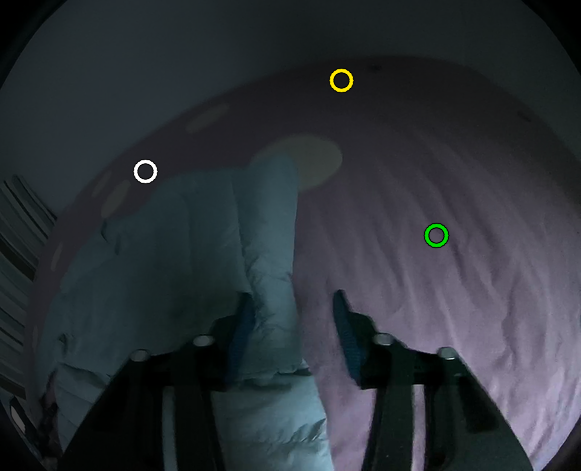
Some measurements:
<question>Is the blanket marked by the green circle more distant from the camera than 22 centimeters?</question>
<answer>No</answer>
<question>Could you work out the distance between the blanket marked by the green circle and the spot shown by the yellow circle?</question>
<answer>38.6 centimeters</answer>
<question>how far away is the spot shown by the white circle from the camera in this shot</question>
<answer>37.0 centimeters</answer>
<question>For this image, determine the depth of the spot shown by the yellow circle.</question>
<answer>36.5 centimeters</answer>
